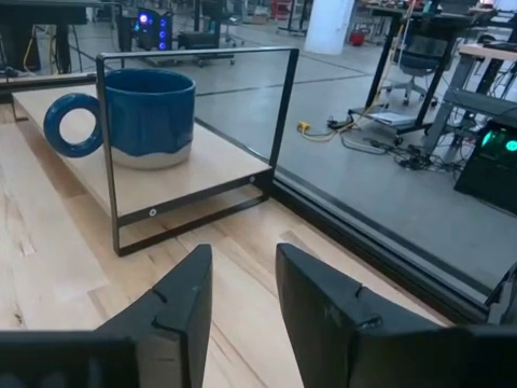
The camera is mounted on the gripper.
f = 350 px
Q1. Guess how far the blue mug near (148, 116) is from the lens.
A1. 35.6 centimeters

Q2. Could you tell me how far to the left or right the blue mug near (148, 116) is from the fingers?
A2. Left: 7.4 centimeters

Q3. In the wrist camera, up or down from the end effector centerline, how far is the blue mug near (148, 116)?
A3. Up: 0.5 centimeters

